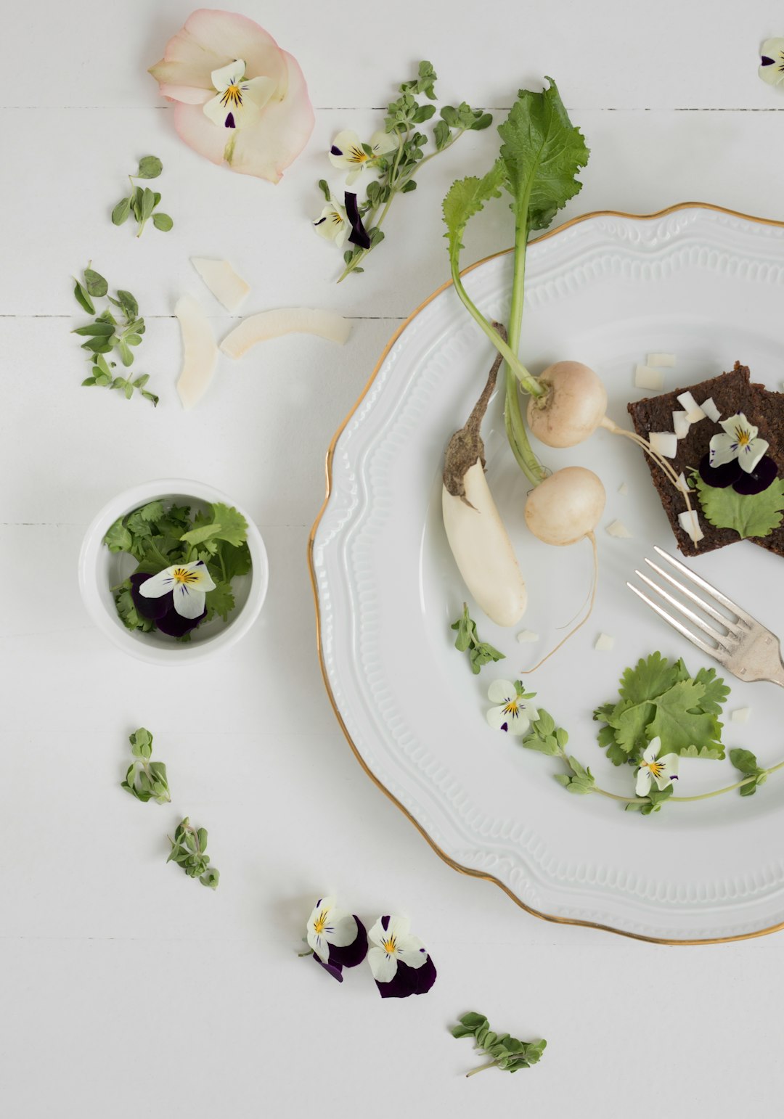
The oregano sprig at (111,336) and pixel (89,205): distance in cm? Number only.
5.0
Quick check: how far is the long white radish at (480,520) from the white chopped coconut piece at (284,327) in cm? Number only.
10.3
the depth at the oregano sprig at (111,336) in cm? Number only.
40.1
Say the depth of pixel (34,524). Answer in cm. Number only.
40.5
What distance separates the long white radish at (480,520) from the camera in cm? Number only.
37.9
Depth to the microgreen sprig at (406,156), please. Answer in cm. Number only.
39.6
Say the depth of the white chopped coconut piece at (284,327). Answer in cm. Number only.
39.8
From where this photo was taken, how far away is pixel (564,43) in cm? Number only.
40.3
